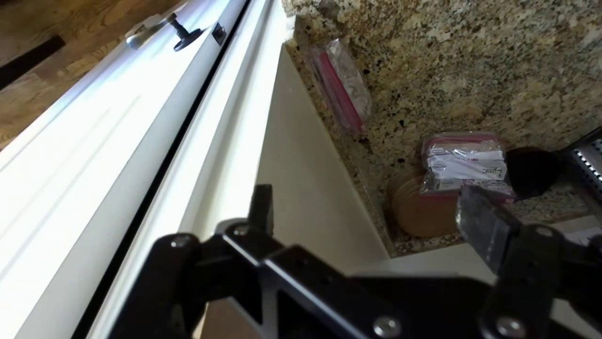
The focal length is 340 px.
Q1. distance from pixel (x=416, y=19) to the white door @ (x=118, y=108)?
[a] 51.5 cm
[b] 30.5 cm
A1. [a]

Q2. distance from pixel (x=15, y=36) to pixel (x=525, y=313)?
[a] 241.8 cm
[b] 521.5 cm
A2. [a]

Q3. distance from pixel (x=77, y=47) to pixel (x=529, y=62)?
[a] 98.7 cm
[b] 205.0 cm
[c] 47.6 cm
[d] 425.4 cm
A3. [b]

